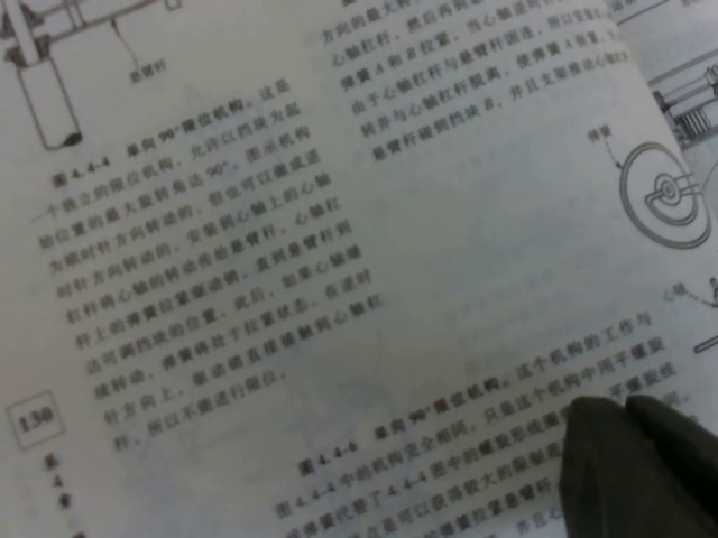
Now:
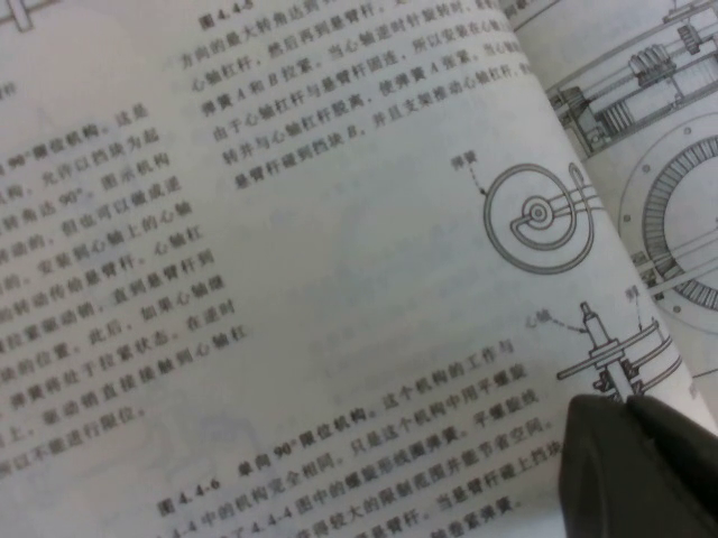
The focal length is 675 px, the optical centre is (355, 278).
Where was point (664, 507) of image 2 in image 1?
on the gripper
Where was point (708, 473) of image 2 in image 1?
on the gripper
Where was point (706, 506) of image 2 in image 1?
on the gripper
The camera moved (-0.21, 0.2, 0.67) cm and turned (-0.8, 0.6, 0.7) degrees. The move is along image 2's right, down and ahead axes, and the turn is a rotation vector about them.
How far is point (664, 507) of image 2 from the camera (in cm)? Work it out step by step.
In image 1: it moves with the camera, so can't triangulate
Estimated depth ~ 7.7 cm
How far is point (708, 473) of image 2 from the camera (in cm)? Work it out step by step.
In image 1: it moves with the camera, so can't triangulate
Estimated depth ~ 8.7 cm
